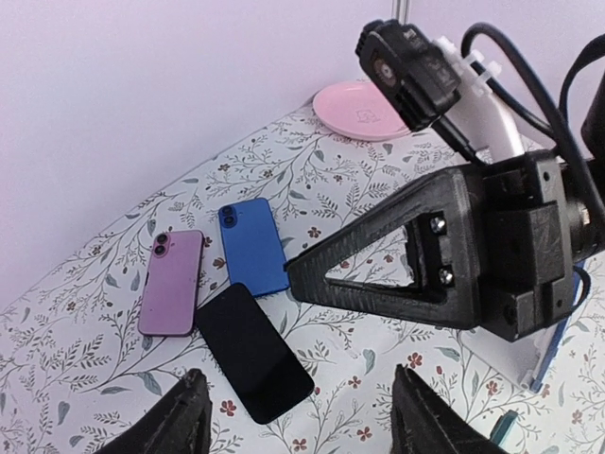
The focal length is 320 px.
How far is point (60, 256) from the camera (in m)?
0.39
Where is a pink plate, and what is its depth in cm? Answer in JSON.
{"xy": [354, 109], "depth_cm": 59.0}
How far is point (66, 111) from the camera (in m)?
0.31
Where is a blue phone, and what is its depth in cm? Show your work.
Pixel: (255, 257)
Endpoints: (225, 254), (280, 243)
Span in pixels = √((280 − 225)² + (254 − 243)²) = 56 px
Physical span ≈ 6.9 cm
Depth = focal length × physical span ÷ span in pixels = 320 × 6.9 ÷ 56 = 39.4 cm
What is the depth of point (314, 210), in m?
0.44
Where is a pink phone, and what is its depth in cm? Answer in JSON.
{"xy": [168, 302], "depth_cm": 35.0}
